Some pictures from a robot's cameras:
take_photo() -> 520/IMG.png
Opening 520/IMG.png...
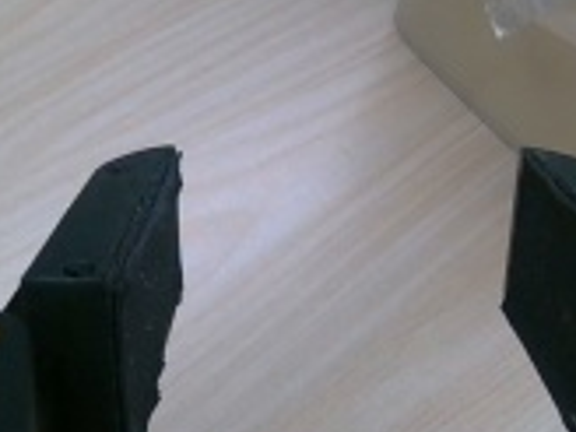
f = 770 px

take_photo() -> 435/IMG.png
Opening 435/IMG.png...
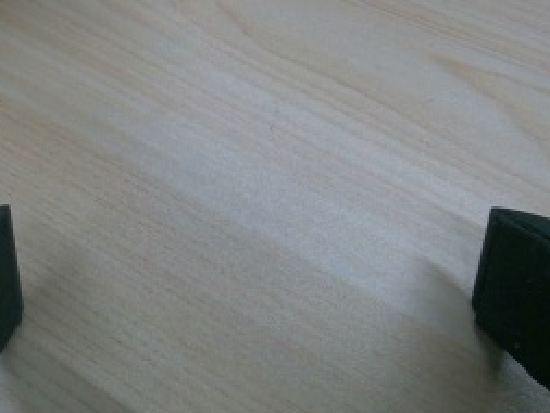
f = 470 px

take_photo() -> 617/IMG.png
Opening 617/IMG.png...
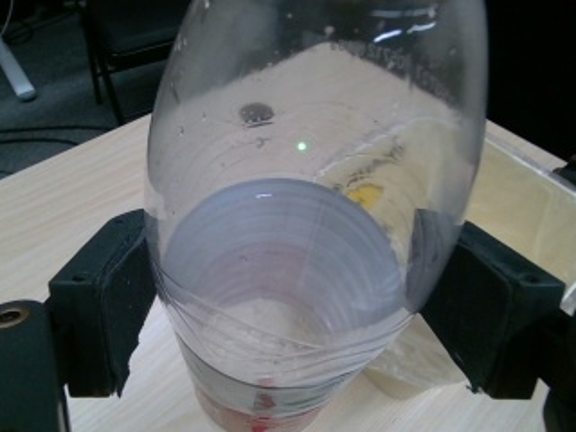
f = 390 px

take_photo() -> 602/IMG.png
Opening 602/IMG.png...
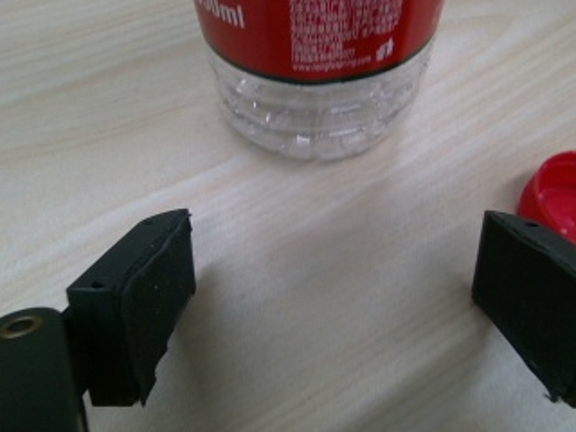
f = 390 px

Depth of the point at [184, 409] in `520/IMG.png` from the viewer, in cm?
19.9
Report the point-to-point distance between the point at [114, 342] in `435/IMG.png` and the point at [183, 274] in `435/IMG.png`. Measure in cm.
2.5
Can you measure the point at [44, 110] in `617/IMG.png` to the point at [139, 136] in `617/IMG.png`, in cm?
123.8
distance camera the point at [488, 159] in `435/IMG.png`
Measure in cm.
15.4
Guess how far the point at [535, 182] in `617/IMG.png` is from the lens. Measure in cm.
30.7
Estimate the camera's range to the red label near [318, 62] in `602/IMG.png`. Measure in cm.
8.3
